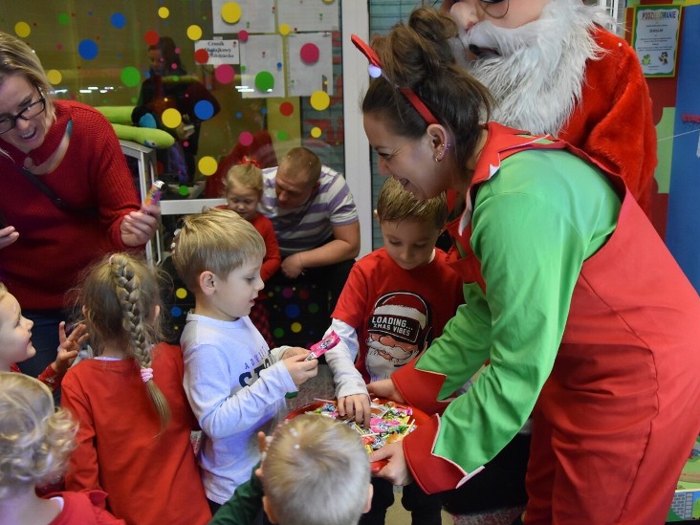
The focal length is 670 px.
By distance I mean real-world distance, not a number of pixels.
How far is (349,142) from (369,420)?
2.16 metres

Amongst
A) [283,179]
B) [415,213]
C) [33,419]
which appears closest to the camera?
[33,419]

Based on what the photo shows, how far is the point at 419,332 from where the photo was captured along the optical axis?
6.34 feet

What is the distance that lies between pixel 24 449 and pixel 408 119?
0.90 m

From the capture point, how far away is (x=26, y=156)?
1.84 metres

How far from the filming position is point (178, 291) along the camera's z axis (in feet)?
10.9

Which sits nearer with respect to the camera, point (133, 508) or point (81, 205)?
point (133, 508)

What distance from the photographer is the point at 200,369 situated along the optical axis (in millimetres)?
1458

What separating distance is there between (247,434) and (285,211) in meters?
1.64

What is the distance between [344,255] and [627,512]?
1.93 m

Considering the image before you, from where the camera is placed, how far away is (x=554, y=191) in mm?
1143

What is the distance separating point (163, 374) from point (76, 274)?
65 cm

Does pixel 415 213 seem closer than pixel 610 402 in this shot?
No

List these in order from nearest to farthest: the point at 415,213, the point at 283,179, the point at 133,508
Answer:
the point at 133,508, the point at 415,213, the point at 283,179

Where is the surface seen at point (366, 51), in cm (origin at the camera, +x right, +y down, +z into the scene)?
(3, -41, 131)

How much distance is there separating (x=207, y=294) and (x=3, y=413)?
54 centimetres

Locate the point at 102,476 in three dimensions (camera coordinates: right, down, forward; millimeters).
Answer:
(-536, 464, 1437)

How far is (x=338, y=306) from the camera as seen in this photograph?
6.42ft

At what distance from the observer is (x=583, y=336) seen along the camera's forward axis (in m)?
1.24

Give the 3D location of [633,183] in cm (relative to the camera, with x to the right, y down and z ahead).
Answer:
(71, -20, 169)

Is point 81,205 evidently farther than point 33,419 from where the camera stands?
Yes

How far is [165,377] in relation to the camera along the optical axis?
152 cm

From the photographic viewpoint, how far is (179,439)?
151 centimetres
